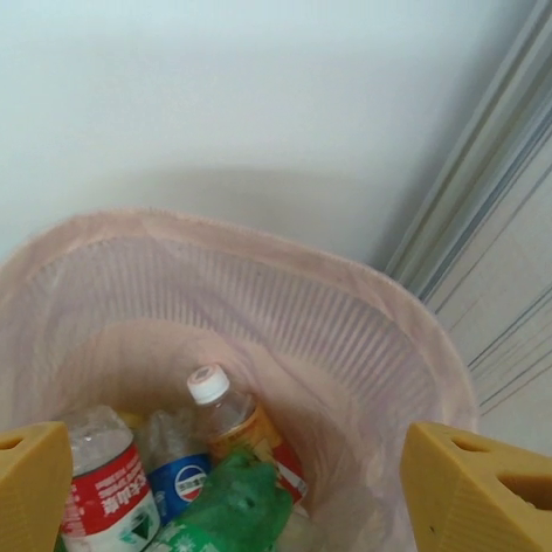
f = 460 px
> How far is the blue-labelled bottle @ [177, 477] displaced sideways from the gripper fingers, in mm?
It comes to 46 mm left.
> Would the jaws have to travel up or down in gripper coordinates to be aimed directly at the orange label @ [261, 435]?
You'd move down.
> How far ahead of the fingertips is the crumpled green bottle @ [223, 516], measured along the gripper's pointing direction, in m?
0.122 m forward.
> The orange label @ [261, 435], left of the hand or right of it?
Should be right.
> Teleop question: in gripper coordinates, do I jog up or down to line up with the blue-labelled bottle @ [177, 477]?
You'd move down.
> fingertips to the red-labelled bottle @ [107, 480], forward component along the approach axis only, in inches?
5.1 in more.
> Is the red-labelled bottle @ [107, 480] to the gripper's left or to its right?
Left, no doubt.
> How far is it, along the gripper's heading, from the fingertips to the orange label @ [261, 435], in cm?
Around 19.3 cm forward.
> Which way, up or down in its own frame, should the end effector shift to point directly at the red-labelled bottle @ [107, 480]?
Move down.
